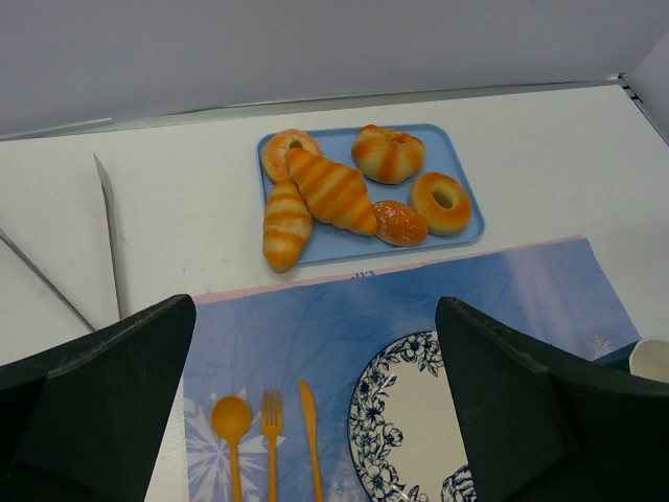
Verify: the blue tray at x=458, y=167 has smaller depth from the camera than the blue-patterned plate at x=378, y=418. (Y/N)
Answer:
N.
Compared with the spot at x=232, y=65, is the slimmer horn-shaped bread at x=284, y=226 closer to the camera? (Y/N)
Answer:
Y.
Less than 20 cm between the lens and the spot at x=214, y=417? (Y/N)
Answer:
N.
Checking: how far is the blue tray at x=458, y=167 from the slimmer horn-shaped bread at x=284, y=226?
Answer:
305 mm.
